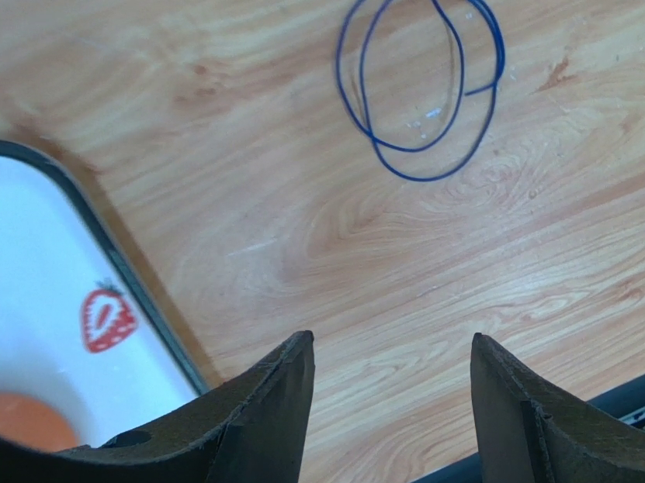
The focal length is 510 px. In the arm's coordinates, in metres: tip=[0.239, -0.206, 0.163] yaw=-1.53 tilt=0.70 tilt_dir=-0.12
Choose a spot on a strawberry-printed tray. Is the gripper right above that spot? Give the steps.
Strawberry-printed tray: pixel (26, 316)
Where the gripper would land: (361, 267)
Offset right in the picture ≈ -0.185 m
Offset up in the picture ≈ -0.024 m
Picture right, in the arm's axes = (cos(yaw), sin(yaw)) = (cos(-1.53), sin(-1.53)) = (0.041, -0.999)
Picture up, in the arm's axes = (-sin(yaw), cos(yaw)) = (0.999, 0.041)
Move = offset right × picture right + offset up × picture up = -0.185 × (0.041, -0.999) + (-0.024) × (0.999, 0.041) = (-0.032, 0.184) m
Goal = tip + move = (0.239, -0.206) + (-0.032, 0.184) = (0.207, -0.022) m
Length of the move = √((-0.032)² + 0.184²) = 0.187 m
Lined up (within 0.02 m)? 0.187 ≥ 0.02, so no
